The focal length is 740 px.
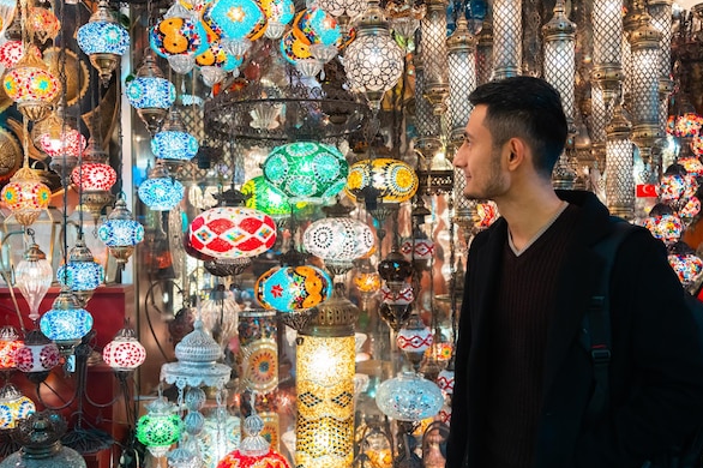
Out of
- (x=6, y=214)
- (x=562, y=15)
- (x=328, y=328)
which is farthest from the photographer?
(x=6, y=214)

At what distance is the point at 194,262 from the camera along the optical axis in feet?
12.1

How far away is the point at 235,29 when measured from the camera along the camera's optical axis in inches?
81.0

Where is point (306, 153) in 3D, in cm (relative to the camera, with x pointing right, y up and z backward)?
(-14, 25, -227)

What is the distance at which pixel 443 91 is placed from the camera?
2336 millimetres

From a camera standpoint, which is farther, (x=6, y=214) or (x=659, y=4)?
(x=6, y=214)

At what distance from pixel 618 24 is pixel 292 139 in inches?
45.3

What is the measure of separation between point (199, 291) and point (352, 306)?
116 cm

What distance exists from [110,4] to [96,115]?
0.73 metres

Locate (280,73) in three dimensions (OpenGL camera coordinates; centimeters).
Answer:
(-26, 59, -273)

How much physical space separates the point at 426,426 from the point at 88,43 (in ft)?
6.10

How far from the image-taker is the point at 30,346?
2.70 metres

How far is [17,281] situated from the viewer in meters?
2.67

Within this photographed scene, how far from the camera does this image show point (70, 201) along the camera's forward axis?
11.7 feet

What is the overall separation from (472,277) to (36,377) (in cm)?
201

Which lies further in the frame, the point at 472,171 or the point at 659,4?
the point at 659,4

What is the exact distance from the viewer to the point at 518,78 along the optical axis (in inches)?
45.9

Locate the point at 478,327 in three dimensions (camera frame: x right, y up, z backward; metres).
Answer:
(0.21, -0.15, -1.22)

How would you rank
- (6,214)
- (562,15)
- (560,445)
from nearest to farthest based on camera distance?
1. (560,445)
2. (562,15)
3. (6,214)

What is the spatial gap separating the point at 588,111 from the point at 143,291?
2245mm

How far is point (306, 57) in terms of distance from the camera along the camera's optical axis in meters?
2.29

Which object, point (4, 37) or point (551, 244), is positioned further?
point (4, 37)

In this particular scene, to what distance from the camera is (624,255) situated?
1080 millimetres
